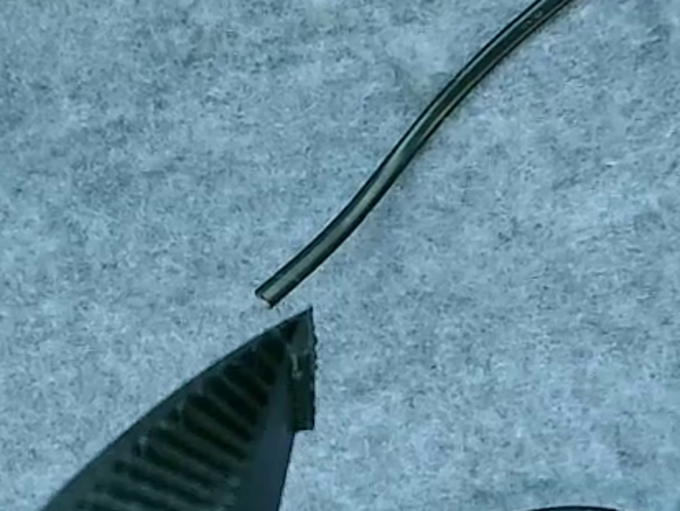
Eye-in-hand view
Which of the spot at <17, 427> or the spot at <262, 429> is the shorter distance from the camera?
spot at <262, 429>
For this image, determine the depth of the spot at <565, 287>. I need it in centimetres.
18.9
Estimate the distance that separates the spot at <262, 429> and the spot at <565, 287>. I need it in centimetres.
10.9
Which has the larger distance to the camera, the spot at <83, 269> or the spot at <163, 478>?
spot at <83, 269>
Report the depth value at the spot at <387, 132>. I need it in centimetres.
18.8
Estimate, in the real 3D scene, the distance from the spot at <17, 427> to the spot at <83, 269>. I need it in centimetres.
5.3
